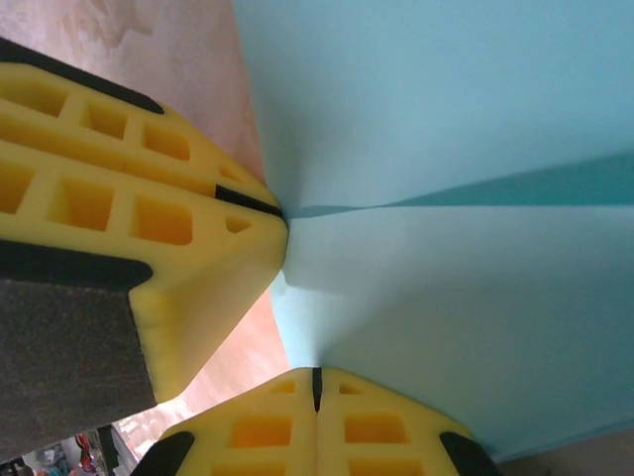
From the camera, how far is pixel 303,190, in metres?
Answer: about 0.082 m
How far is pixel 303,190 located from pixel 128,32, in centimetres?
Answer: about 8.7 cm
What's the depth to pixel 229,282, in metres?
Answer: about 0.071 m
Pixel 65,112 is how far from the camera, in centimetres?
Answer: about 6.9 cm
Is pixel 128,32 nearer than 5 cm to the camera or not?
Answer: no
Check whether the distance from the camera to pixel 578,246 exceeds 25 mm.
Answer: yes
